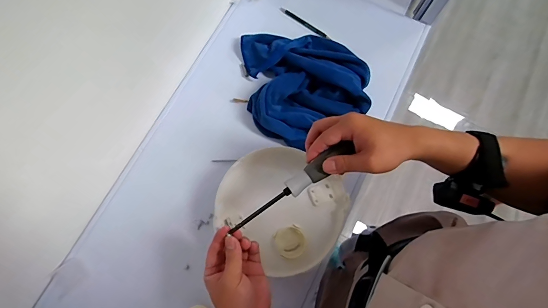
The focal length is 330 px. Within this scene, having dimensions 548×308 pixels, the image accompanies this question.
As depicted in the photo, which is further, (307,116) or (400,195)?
(400,195)

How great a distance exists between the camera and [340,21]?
2.617 feet

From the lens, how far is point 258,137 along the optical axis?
0.623 metres

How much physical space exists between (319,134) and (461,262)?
0.222 metres

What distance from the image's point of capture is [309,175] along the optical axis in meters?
0.435

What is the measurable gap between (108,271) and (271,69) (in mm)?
467

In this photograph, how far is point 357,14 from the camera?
2.514ft

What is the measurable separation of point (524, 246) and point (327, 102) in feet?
1.317

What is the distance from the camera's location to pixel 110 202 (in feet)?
1.815

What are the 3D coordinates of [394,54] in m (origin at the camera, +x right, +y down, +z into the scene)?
(0.293, -0.244, 0.798)

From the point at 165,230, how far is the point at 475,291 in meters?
0.453

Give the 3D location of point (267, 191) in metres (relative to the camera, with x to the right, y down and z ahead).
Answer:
(-0.012, 0.062, 0.546)

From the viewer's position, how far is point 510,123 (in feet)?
6.147

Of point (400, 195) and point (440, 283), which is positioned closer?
point (440, 283)

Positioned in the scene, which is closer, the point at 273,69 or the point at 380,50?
the point at 273,69

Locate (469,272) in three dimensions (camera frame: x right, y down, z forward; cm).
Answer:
(17.7, 10.7, 29.6)

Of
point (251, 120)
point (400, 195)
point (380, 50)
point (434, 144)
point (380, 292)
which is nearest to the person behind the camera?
point (380, 292)

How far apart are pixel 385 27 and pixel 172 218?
62.5 centimetres

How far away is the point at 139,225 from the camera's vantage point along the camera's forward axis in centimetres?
54.9

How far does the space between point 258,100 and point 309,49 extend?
152 millimetres

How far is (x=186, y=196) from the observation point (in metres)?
0.582

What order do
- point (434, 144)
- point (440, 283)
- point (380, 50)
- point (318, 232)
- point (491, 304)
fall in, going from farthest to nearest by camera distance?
1. point (380, 50)
2. point (318, 232)
3. point (434, 144)
4. point (440, 283)
5. point (491, 304)

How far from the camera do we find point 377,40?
79.3 centimetres
